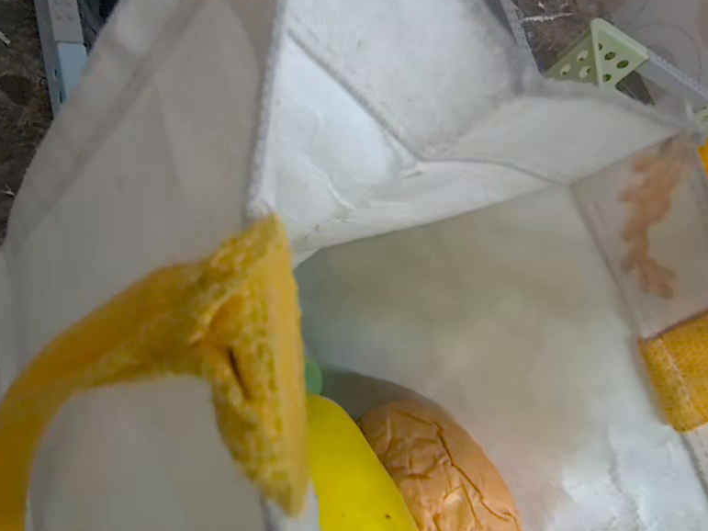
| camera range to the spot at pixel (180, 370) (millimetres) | 78 |
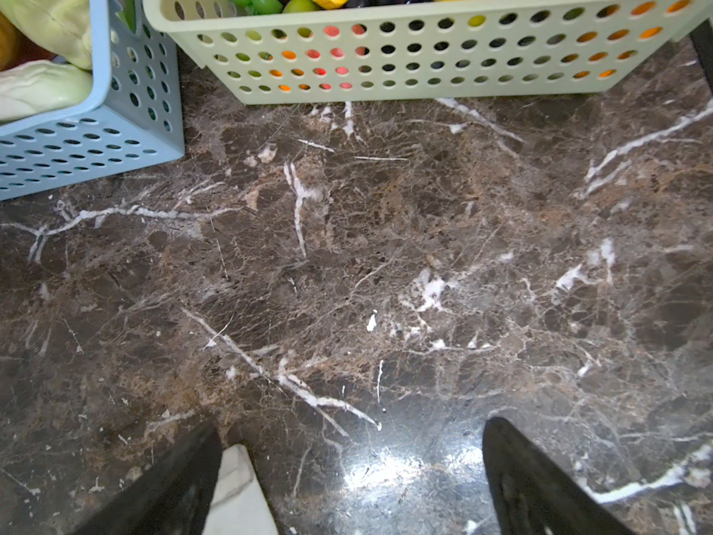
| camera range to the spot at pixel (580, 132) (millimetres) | 208 |
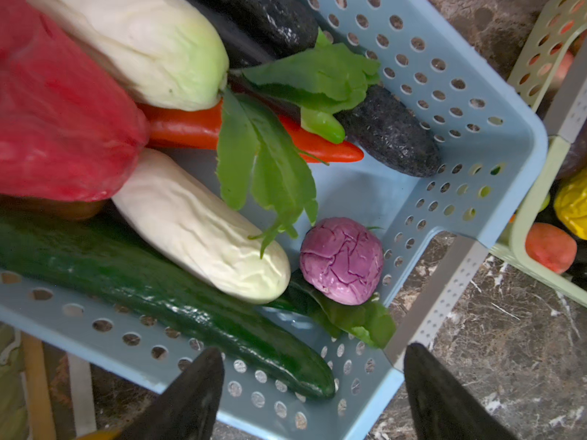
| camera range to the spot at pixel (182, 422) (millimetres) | 71 |
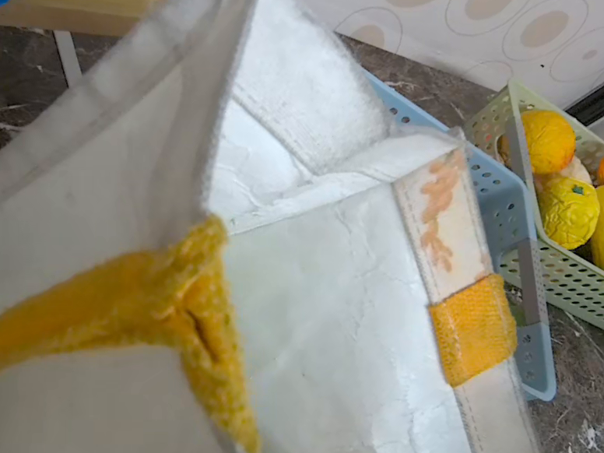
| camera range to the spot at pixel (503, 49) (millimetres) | 737 |
